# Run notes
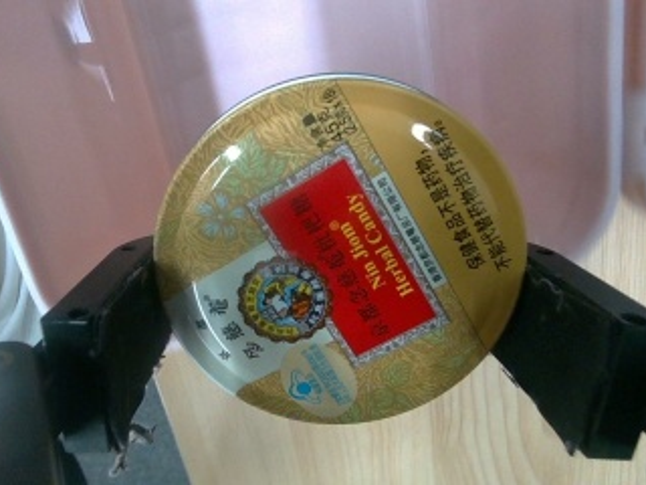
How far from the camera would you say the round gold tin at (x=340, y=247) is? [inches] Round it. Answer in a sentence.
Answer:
The photo places the round gold tin at (x=340, y=247) at a depth of 3 in.
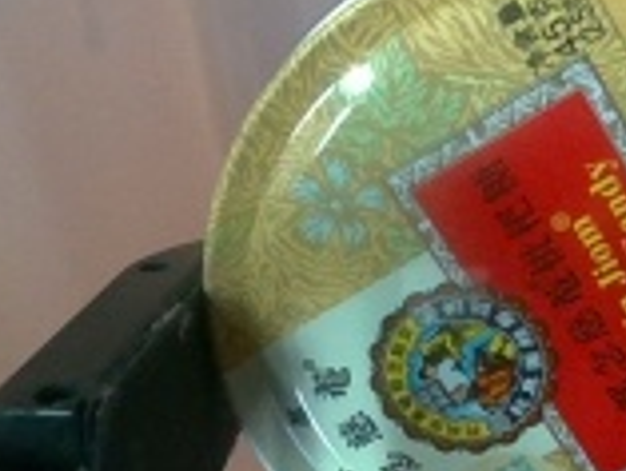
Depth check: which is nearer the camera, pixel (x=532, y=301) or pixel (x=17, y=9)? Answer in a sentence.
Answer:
Comparing pixel (x=532, y=301) with pixel (x=17, y=9), the nearer to the camera is pixel (x=532, y=301).
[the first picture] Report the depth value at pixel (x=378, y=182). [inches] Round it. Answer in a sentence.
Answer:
Along the camera's viewing axis, pixel (x=378, y=182) is 3 in out.
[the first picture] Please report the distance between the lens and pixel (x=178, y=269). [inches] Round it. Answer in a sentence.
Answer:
From the lens, pixel (x=178, y=269) is about 3 in away.
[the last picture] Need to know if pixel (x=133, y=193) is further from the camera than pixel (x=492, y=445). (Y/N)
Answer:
Y
